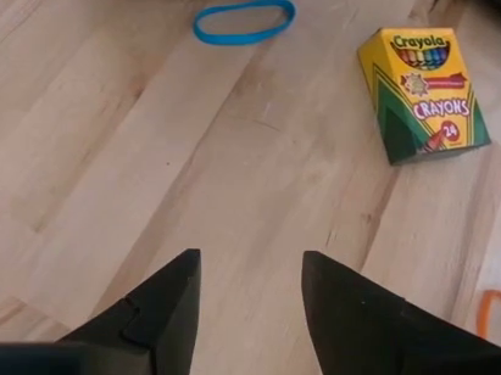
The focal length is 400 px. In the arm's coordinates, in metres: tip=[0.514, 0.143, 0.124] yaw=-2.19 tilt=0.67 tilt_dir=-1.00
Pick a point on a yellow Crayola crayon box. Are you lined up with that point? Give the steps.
Yellow Crayola crayon box: pixel (428, 113)
Spot straight below the gripper: (176, 282)
Error right in the picture ~ 0.171 m
Error up in the picture ~ 0.118 m
Picture right, in the arm's axes = (cos(yaw), sin(yaw)) = (cos(-2.19), sin(-2.19)) = (-0.580, -0.814)
Picture up, in the arm's axes = (-sin(yaw), cos(yaw)) = (0.814, -0.580)
Move = error right * picture right + error up * picture up = 0.171 * (-0.580, -0.814) + 0.118 * (0.814, -0.580) = (-0.003, -0.208) m
Goal = tip + move = (0.514, 0.143) + (-0.003, -0.208) = (0.511, -0.065) m
Distance to move = sqrt((-0.003)**2 + (-0.208)**2) = 0.208 m
Lined up (within 0.02 m)? 0.208 >= 0.02, so no
